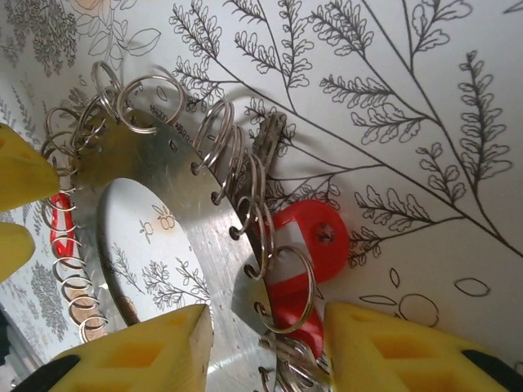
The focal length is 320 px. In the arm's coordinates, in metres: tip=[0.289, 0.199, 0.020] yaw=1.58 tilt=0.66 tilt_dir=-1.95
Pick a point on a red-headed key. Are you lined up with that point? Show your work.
Red-headed key: at (315, 237)
Spot straight below the gripper: (269, 316)
Gap right in the image ≈ 0.012 m
Gap up in the image ≈ 0.025 m
Image right, in the arm's axes = (cos(yaw), sin(yaw)) = (cos(1.58), sin(1.58)) = (-0.009, 1.000)
Image up, in the arm's axes = (-sin(yaw), cos(yaw)) = (-1.000, -0.009)
Move = gap right × image right + gap up × image up = 0.012 × (-0.009, 1.000) + 0.025 × (-1.000, -0.009) = (-0.025, 0.012) m
Goal = tip + move = (0.289, 0.199) + (-0.025, 0.012) = (0.264, 0.211) m
Length of the move = √((-0.025)² + 0.012²) = 0.028 m
Lined up (within 0.02 m)? 0.028 ≥ 0.02, so no
